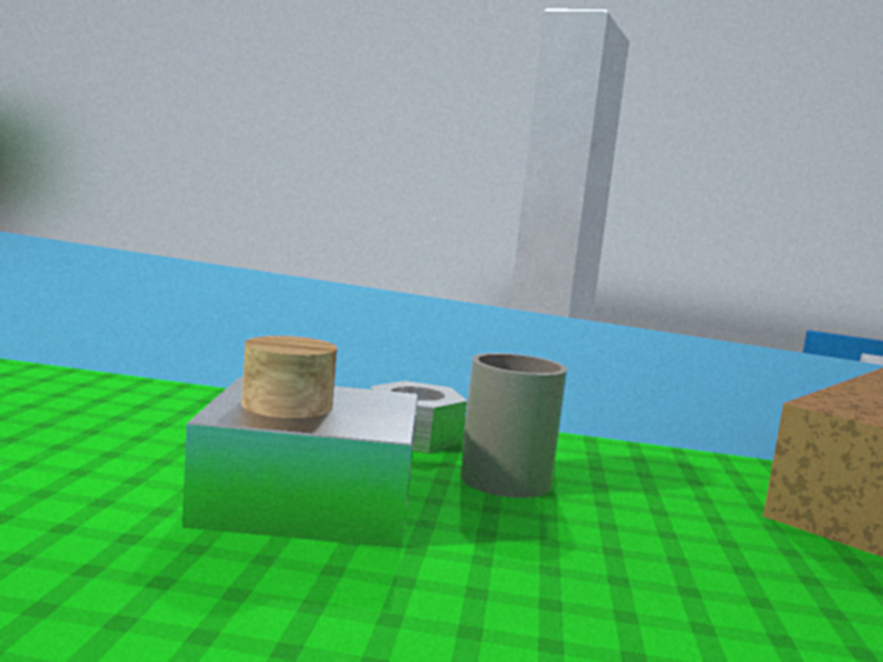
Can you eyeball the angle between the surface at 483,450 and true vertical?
About 1 degree.
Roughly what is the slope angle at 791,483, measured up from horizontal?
About 90 degrees.
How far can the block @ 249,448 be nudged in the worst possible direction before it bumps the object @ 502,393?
About 2 cm.
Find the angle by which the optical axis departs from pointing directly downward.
About 80 degrees.
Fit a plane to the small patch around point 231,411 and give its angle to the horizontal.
About 0 degrees.
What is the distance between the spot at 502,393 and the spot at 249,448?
About 10 cm.
